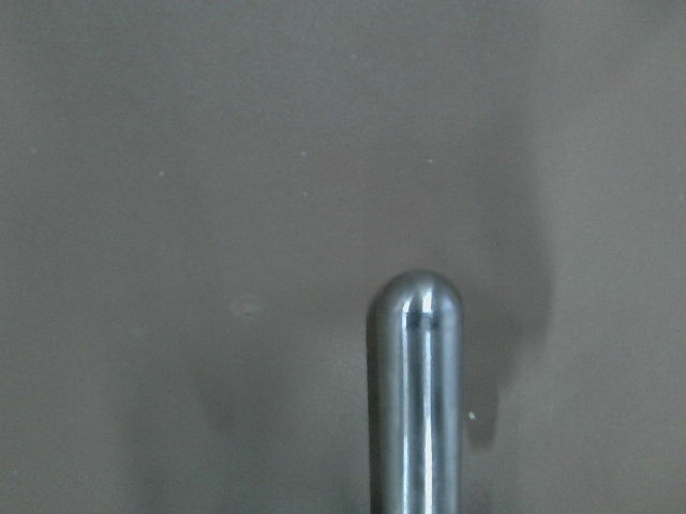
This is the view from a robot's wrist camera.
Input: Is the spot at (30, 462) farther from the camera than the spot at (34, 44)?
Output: yep
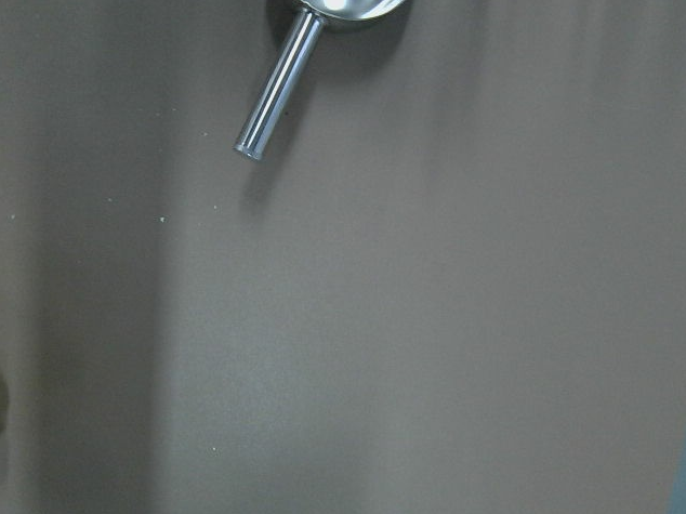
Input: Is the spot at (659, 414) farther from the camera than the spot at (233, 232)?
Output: yep
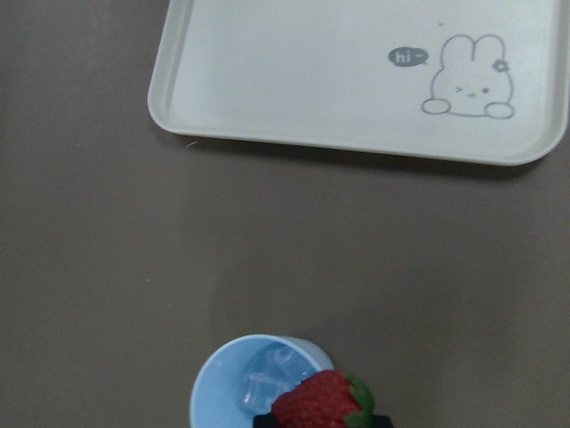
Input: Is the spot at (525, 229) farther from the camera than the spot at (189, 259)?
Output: nope
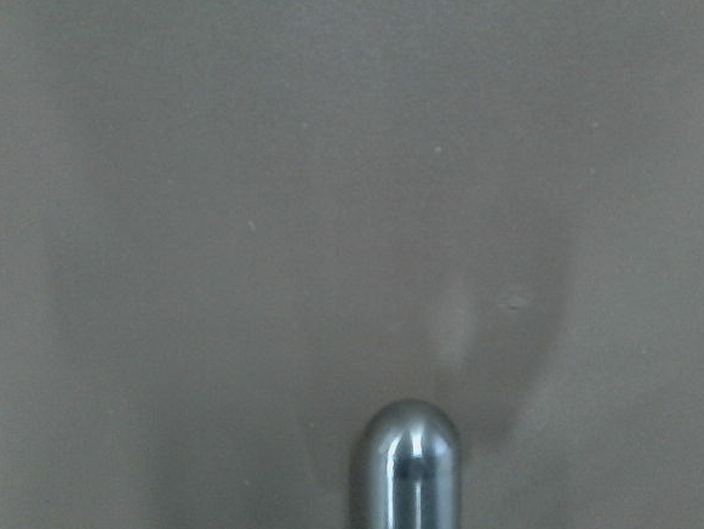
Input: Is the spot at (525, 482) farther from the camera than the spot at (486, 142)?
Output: yep
